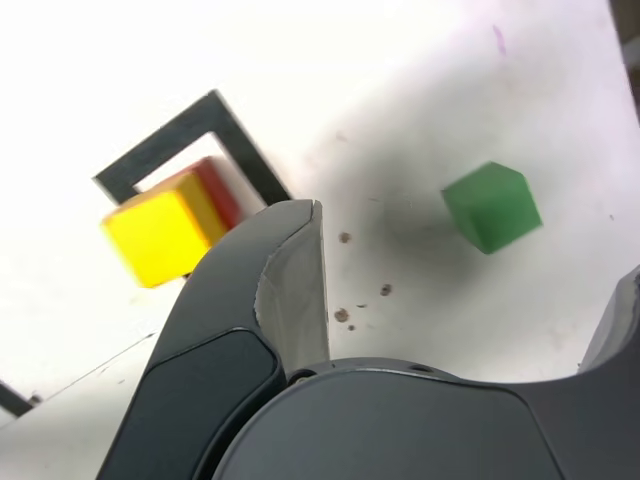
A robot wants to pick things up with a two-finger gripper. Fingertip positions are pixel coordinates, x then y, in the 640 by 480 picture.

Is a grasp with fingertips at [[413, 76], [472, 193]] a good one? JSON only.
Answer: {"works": false, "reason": "finger_hits_object"}

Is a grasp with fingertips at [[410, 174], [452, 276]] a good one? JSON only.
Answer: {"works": false, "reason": "slips"}

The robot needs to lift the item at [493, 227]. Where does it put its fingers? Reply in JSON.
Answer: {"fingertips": [[461, 147], [499, 253]]}

